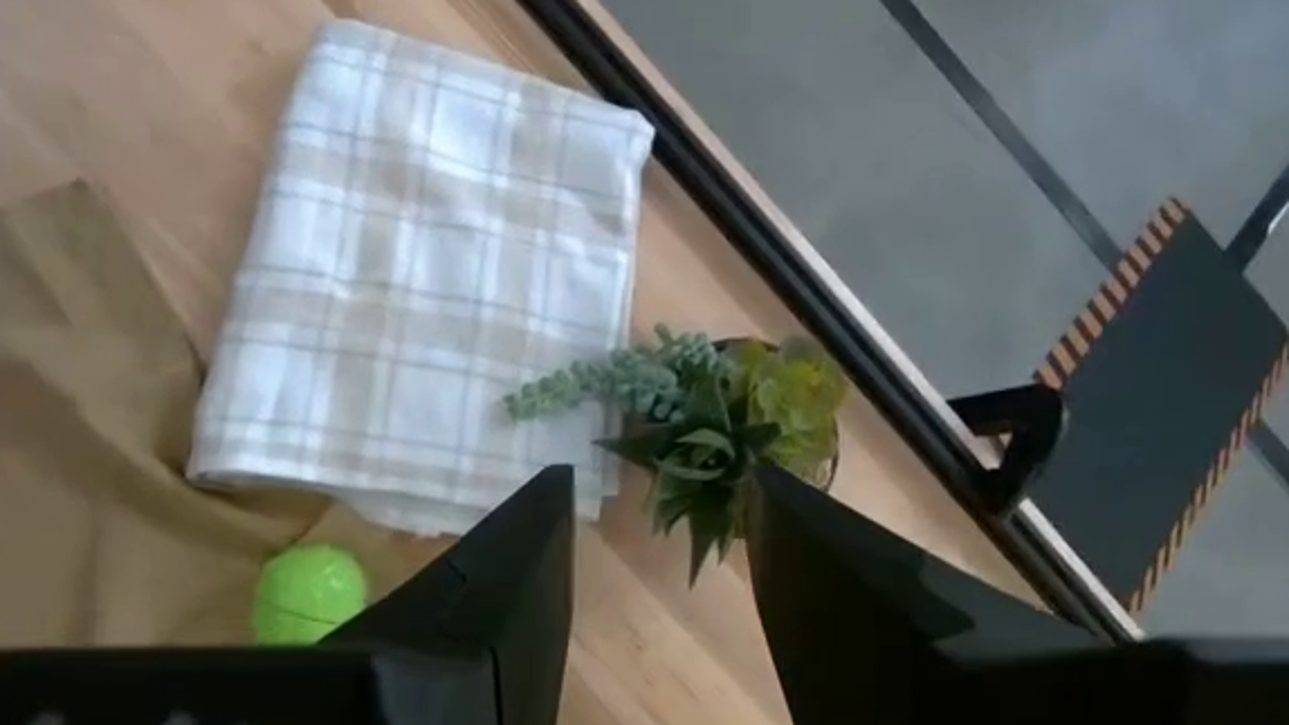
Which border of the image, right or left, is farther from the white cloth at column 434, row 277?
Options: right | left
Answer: right
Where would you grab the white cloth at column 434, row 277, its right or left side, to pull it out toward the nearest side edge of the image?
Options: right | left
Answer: left
